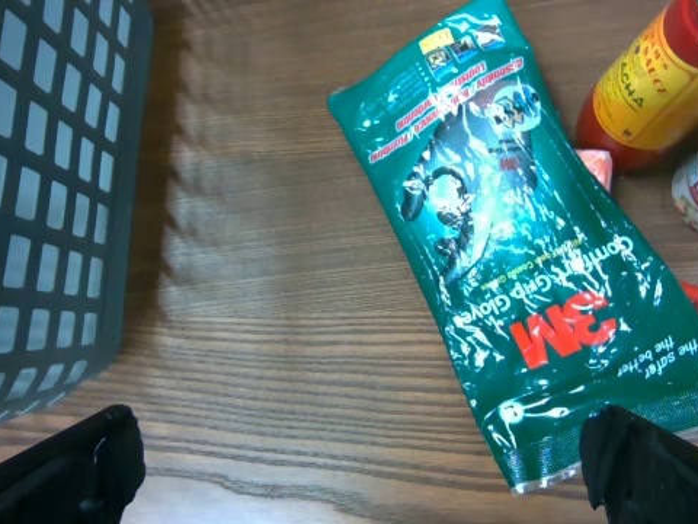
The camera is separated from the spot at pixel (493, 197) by 29 cm.
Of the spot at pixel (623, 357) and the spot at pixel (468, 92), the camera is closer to the spot at pixel (623, 357).
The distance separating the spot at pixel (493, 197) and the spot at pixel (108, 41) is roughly 28 cm.
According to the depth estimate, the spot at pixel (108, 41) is 32 cm from the camera.
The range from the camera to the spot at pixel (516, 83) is 29 cm.
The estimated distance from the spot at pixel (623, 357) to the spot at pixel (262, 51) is 34 cm.
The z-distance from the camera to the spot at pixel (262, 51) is 38 cm.
